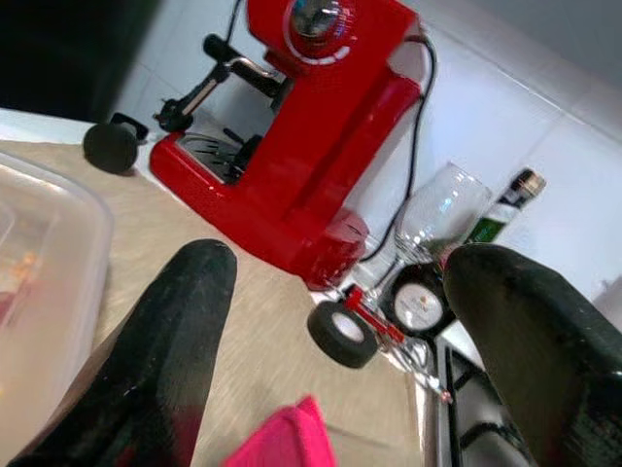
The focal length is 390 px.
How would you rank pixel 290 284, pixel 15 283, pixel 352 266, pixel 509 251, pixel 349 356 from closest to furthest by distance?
pixel 509 251, pixel 15 283, pixel 349 356, pixel 290 284, pixel 352 266

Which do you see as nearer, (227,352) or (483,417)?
(227,352)

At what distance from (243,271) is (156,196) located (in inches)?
5.01

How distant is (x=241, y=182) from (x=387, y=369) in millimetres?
248

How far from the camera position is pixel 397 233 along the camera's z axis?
1.567ft

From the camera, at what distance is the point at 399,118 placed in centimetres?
41.5

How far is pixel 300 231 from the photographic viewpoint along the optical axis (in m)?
0.414

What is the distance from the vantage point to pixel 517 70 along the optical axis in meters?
0.525

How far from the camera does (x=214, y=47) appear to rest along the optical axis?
1.705 ft

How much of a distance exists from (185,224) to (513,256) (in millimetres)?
358

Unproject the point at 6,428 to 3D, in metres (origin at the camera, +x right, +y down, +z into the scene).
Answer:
(-0.108, 0.070, 0.138)

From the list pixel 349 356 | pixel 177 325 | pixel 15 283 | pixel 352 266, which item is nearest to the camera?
pixel 177 325

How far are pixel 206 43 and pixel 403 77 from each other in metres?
0.286

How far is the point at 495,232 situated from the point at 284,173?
267 mm

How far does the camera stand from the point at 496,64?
1.742ft

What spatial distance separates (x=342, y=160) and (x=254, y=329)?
19.8 cm

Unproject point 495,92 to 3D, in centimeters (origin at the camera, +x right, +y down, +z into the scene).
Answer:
(25.4, -19.0, 53.6)

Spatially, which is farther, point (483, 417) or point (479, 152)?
point (479, 152)

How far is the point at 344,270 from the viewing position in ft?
1.564

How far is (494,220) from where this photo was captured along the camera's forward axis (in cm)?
47.1

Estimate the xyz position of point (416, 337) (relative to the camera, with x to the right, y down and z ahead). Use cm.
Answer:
(13.1, 13.2, 48.5)

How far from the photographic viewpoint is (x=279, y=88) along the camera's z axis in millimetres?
485

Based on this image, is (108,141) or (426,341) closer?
(108,141)
